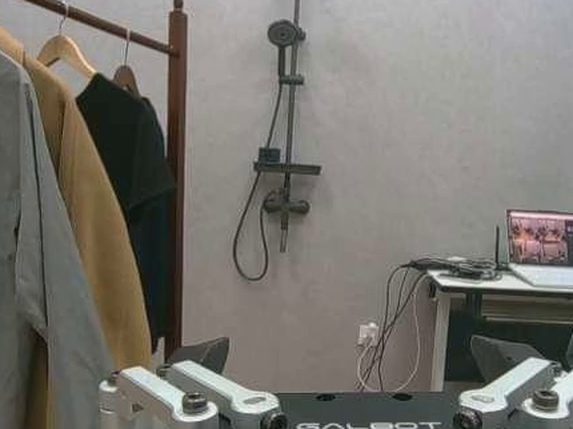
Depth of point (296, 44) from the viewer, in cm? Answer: It's about 221.3 cm away.
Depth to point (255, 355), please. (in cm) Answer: Approximately 235.9 cm.
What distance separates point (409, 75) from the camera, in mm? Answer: It's 2231 mm away.
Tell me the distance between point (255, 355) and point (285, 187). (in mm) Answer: The distance is about 769 mm.
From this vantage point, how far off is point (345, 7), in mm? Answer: It's about 2226 mm away.
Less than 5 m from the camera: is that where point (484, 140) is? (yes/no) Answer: Yes.
